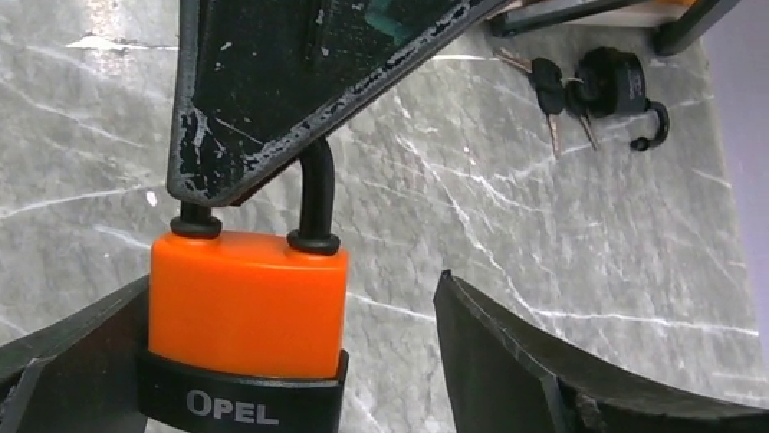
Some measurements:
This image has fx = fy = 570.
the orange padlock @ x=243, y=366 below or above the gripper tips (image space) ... Below
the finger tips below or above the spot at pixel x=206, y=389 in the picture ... Above
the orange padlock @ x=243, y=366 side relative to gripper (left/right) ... Left
